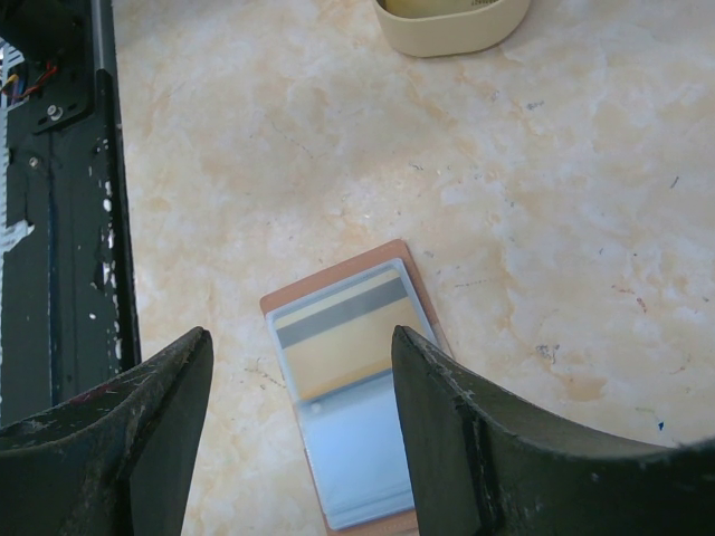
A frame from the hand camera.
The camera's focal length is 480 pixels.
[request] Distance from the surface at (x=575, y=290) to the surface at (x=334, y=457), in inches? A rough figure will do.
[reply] Looks like 7 in.
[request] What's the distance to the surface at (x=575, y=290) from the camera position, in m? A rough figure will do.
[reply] 0.28 m from the camera.
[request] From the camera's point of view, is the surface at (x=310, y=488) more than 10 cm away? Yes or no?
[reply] yes
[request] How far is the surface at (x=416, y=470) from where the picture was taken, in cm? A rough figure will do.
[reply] I'd say 12 cm.
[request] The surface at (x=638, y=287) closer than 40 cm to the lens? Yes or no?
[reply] yes
